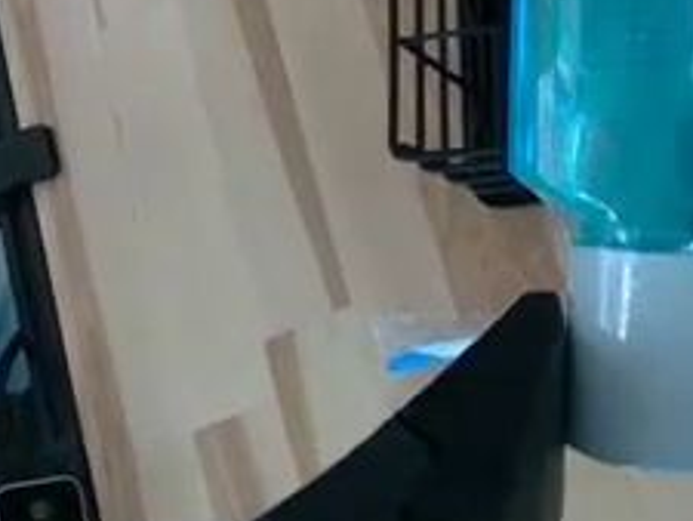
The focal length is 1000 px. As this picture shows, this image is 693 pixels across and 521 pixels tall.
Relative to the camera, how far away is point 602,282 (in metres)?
0.09

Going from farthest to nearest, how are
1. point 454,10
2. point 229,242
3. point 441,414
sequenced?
point 229,242, point 454,10, point 441,414

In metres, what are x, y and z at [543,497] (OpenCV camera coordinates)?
(0.016, 0.019, 0.082)

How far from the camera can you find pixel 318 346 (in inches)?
17.28

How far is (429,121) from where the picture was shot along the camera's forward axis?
1.393ft

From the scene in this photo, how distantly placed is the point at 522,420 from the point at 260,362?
0.38 m

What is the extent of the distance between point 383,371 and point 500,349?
13.25 inches

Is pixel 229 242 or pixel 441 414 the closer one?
pixel 441 414

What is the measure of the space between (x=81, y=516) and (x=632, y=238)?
1.380ft

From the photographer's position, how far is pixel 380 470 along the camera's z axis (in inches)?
2.73

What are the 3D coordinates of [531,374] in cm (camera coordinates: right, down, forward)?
(1.5, 1.0, 8.3)

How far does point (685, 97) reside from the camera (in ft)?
0.27

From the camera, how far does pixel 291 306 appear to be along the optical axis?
1.466 feet

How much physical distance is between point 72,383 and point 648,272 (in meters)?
0.44

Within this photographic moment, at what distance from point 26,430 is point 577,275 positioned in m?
0.42

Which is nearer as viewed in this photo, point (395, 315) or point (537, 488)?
point (537, 488)

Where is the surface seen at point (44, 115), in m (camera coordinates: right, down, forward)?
(-0.140, -0.071, 0.518)

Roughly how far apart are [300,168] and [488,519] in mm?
394

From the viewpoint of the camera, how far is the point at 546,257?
15.55 inches

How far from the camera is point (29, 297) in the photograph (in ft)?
1.68

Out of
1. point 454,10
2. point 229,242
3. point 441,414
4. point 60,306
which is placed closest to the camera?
point 441,414

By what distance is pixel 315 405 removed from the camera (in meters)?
0.44
